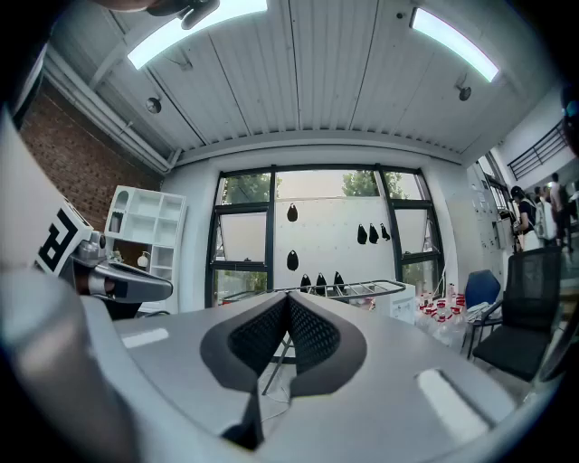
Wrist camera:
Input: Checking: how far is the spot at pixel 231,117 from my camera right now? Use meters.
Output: It's about 1.42 m away.
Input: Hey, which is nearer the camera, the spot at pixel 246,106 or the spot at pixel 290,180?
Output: The spot at pixel 246,106 is nearer.
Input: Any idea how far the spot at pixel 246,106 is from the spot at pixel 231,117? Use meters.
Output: Estimated: 0.27 m.
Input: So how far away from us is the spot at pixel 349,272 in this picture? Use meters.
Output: Around 1.61 m.
